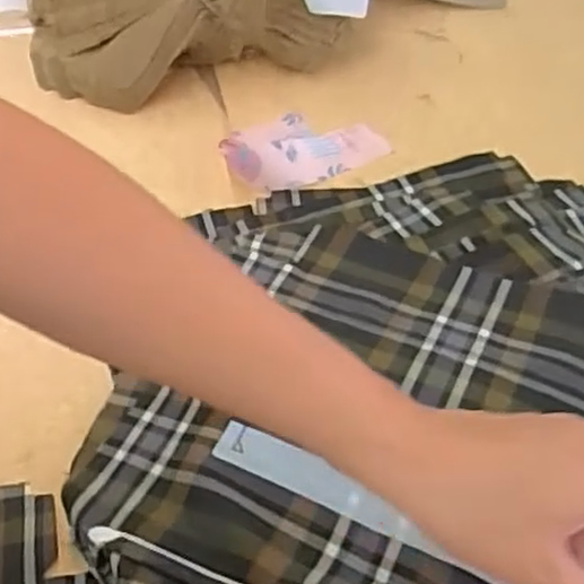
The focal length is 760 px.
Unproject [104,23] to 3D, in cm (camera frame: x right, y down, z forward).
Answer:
(-16.1, -23.0, 61.8)

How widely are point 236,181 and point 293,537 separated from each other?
275 mm

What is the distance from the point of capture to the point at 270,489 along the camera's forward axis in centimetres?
42.7

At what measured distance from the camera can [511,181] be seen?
0.61 metres

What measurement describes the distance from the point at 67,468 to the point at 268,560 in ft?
0.49

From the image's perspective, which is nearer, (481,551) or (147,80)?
(481,551)

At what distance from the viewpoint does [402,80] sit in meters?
0.66

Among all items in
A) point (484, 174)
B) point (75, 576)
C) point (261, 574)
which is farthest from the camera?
point (484, 174)

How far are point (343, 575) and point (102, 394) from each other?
19.1 cm

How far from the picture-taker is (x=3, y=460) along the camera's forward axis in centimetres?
47.2

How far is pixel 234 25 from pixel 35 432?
363 millimetres

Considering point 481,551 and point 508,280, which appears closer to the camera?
point 481,551

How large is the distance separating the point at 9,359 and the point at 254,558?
22.2 centimetres

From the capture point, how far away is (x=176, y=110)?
0.63m

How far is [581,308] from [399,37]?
309 mm

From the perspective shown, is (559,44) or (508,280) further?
(559,44)

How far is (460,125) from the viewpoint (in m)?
0.66

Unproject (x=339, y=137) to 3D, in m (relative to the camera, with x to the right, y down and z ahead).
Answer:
(0.039, -0.129, 0.619)

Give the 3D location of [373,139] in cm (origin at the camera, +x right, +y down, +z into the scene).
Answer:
(6.7, -12.7, 62.4)

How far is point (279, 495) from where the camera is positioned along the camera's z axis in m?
0.42

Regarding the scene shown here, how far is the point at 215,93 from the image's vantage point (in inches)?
25.64

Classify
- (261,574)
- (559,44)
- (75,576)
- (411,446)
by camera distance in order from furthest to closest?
(559,44) > (75,576) > (261,574) > (411,446)

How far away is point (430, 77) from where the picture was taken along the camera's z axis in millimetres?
672
